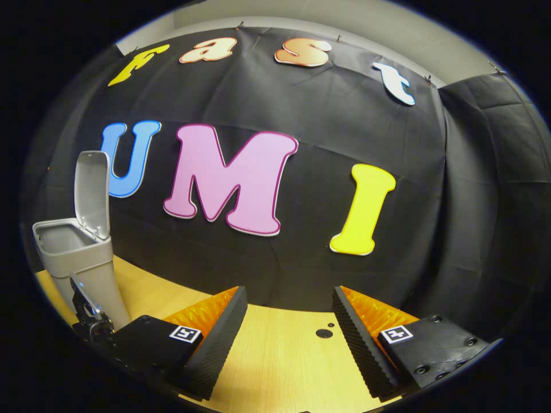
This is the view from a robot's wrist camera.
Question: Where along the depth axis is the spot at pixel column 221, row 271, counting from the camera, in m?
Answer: 0.520 m

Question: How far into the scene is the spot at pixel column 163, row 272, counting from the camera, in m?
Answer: 0.538 m

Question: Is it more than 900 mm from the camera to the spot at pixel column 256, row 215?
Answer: Nope

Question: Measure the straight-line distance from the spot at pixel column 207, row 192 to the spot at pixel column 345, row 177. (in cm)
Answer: 38.2 cm

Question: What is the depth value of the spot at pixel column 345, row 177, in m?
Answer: 0.474 m

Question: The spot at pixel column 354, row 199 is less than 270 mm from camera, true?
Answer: Nope

